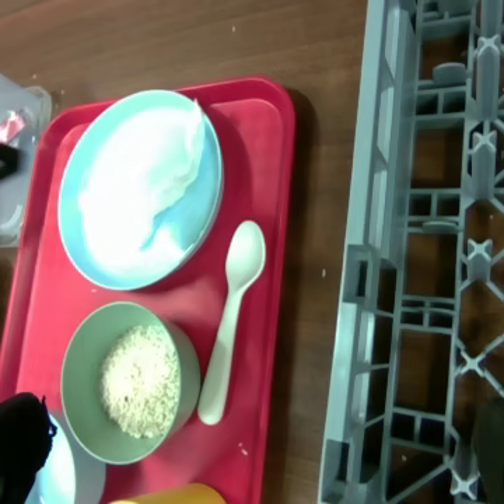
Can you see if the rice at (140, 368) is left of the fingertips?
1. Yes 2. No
1
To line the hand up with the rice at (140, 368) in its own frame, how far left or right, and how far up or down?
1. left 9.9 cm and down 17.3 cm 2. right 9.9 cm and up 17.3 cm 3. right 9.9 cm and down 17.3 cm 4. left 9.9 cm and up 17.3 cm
1
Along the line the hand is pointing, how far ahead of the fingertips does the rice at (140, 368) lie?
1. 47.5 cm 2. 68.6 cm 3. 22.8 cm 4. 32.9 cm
3
